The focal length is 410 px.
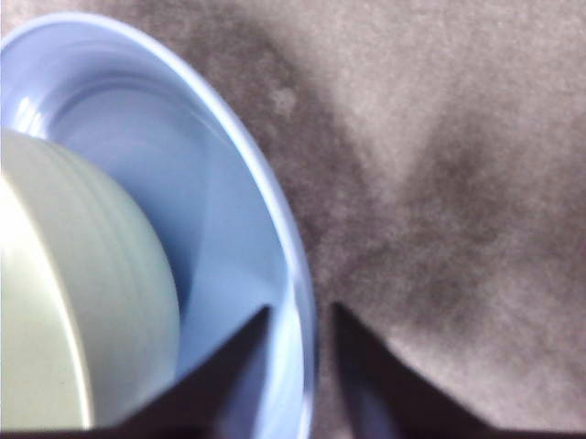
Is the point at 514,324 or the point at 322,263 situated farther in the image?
the point at 322,263

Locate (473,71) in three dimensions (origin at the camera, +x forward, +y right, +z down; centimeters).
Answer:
(9.7, 4.1, -3.4)

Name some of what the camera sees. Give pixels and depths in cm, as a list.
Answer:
- plate (221, 210): 13.7 cm
- bowl (83, 312): 10.1 cm

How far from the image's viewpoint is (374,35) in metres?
0.107

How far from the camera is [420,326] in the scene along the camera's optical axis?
0.114 m

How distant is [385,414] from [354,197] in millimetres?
61

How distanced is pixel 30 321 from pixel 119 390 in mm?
73

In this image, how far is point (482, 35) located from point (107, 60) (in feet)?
0.383

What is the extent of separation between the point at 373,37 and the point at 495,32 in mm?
29

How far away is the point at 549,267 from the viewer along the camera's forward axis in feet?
0.317

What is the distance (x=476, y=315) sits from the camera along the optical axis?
0.350 ft

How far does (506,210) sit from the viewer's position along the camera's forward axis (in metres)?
0.099

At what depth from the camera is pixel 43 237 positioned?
9.9 cm

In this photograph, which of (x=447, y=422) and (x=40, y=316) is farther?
(x=40, y=316)

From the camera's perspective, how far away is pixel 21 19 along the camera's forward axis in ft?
0.594

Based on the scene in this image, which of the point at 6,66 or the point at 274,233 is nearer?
the point at 274,233

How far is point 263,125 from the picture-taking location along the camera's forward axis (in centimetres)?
12.6

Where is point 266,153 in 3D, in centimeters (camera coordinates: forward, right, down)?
(12.7, -1.0, -2.0)
